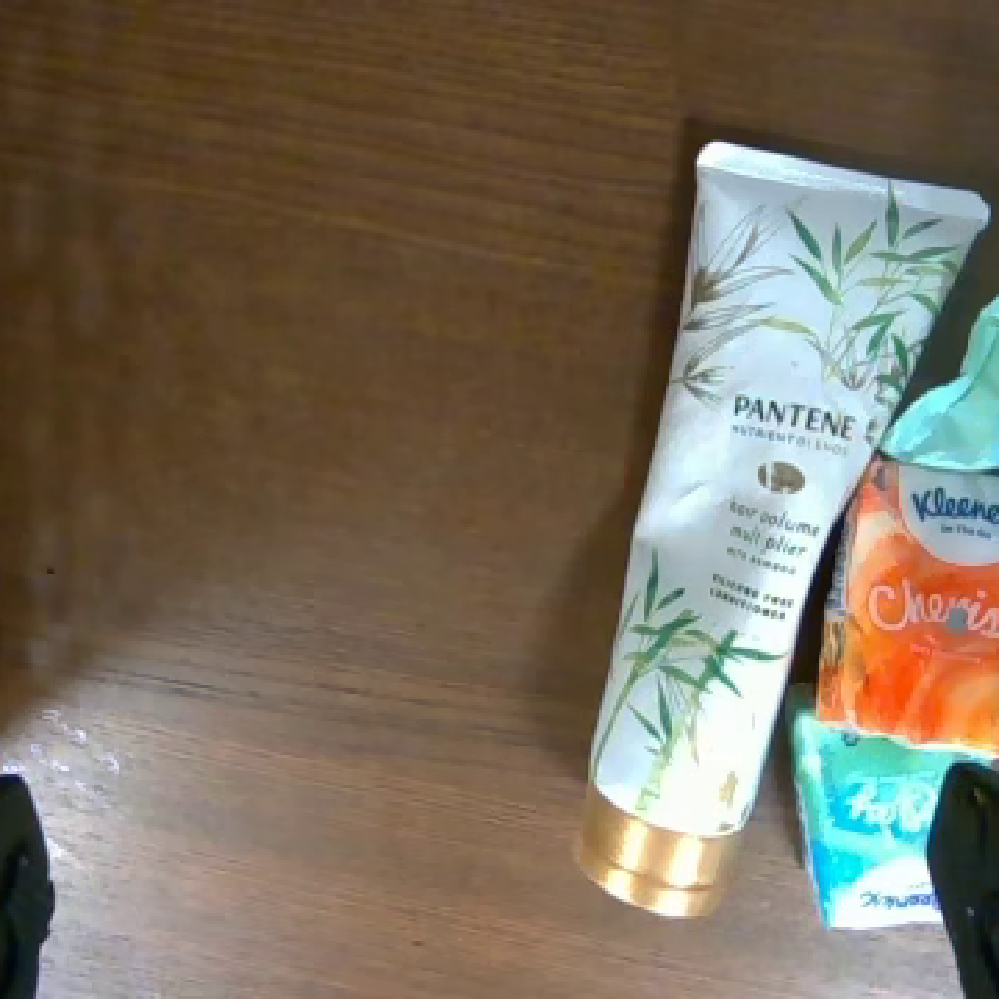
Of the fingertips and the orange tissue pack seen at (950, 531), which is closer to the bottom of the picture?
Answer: The fingertips are nearer the bottom of the picture than the orange tissue pack seen at (950, 531).
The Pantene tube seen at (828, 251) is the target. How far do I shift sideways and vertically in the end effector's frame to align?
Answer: Move the gripper 8.8 cm right and 2.8 cm up.
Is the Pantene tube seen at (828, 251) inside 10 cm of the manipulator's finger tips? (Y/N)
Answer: N.
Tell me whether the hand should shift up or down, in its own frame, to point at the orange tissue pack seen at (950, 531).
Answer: Shift down.
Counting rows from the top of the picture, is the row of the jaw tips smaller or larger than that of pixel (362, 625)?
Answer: The row number is larger for the jaw tips.
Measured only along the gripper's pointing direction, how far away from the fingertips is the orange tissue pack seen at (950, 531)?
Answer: About 14.0 cm along the axis.
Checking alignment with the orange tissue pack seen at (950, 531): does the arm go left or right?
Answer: Should be right.
